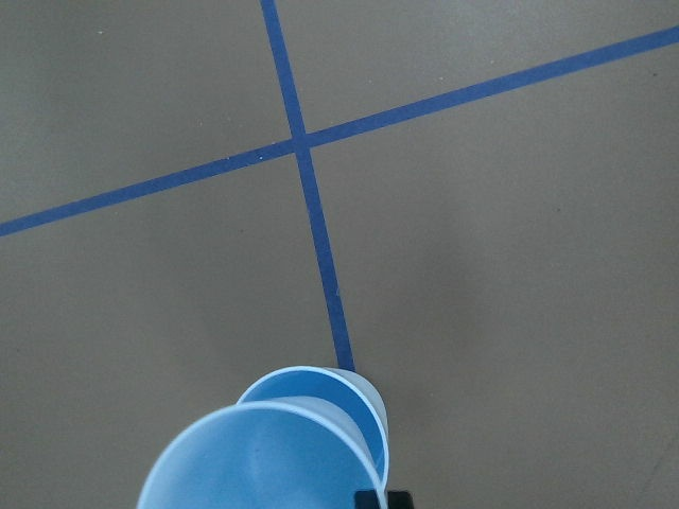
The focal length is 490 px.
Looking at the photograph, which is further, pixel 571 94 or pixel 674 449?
pixel 571 94

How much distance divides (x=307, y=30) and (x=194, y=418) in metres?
0.271

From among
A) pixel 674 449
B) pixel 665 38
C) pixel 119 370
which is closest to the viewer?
pixel 674 449

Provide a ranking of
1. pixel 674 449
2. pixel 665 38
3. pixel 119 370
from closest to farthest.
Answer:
pixel 674 449
pixel 665 38
pixel 119 370

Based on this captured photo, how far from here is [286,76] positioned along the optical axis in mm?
335

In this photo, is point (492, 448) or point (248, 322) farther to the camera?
point (248, 322)

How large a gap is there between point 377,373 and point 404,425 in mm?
34

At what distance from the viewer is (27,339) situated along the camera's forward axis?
350 mm

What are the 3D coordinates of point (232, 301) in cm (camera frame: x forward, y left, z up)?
(32.3, 7.1, -3.2)

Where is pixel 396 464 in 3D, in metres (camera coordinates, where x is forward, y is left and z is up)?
(0.292, -0.034, -0.127)

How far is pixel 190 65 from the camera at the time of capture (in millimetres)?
350

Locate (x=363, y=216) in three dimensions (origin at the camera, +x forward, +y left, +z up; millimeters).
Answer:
(313, -15, 23)

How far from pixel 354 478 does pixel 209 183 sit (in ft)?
0.691

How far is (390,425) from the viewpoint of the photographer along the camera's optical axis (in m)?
0.295

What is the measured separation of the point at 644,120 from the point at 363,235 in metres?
0.179

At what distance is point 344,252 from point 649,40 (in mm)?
223

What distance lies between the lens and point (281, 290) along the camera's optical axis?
0.318m

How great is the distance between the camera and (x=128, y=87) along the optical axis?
35.8 centimetres

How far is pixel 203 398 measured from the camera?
319mm

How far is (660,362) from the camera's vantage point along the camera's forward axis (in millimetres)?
271

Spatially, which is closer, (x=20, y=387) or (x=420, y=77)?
(x=420, y=77)

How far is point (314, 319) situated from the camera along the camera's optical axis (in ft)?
1.020

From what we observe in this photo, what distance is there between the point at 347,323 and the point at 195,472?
0.440 ft
